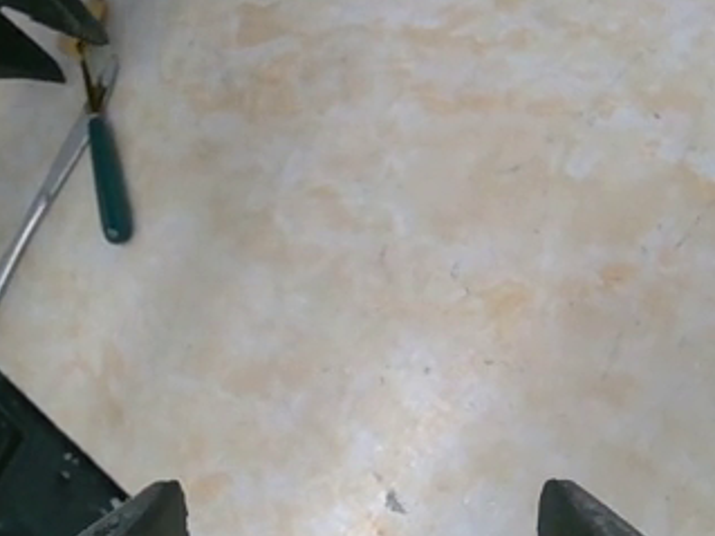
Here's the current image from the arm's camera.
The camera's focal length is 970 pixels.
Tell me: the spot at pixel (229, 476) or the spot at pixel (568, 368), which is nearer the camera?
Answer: the spot at pixel (568, 368)
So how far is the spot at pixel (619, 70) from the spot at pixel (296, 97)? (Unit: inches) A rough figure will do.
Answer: 7 inches
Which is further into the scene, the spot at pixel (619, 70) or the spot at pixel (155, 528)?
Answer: the spot at pixel (619, 70)
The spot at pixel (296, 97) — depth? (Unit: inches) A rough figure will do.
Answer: 20 inches
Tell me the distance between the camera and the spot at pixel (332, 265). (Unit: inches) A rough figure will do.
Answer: 18 inches
